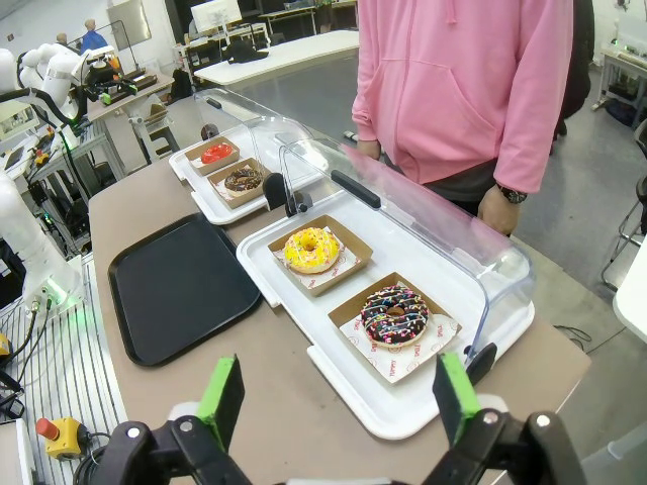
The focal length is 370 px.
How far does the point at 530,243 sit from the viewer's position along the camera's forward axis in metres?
1.621

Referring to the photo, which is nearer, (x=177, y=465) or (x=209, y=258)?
(x=177, y=465)

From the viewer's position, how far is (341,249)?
23.81 inches

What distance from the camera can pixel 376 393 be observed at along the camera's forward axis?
1.423 ft

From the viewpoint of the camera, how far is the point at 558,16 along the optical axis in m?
0.349

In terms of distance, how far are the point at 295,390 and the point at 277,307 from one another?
6.01 inches

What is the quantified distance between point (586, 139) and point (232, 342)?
108.77 inches

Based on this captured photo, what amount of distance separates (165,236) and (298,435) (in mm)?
597

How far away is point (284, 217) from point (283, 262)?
0.528ft

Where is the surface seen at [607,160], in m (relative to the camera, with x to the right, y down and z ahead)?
(1.935, -0.628, 1.868)

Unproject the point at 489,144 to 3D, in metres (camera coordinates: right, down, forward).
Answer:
(0.289, -0.183, 0.556)

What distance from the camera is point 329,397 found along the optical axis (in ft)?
1.461

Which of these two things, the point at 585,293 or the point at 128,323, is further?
the point at 585,293

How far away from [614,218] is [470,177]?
5.287 ft

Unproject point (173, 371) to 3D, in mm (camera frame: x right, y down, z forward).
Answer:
(-231, 188, 540)

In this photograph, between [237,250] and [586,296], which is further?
[586,296]

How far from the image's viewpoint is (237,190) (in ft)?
2.840

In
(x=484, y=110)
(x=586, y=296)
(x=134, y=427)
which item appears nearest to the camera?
(x=134, y=427)

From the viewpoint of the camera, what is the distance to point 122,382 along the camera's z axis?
0.544 m

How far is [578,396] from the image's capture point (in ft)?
3.389

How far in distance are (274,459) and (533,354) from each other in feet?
1.188

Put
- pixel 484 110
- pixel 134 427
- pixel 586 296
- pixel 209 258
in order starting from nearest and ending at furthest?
pixel 134 427
pixel 484 110
pixel 209 258
pixel 586 296

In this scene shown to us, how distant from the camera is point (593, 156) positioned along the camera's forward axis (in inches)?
76.08
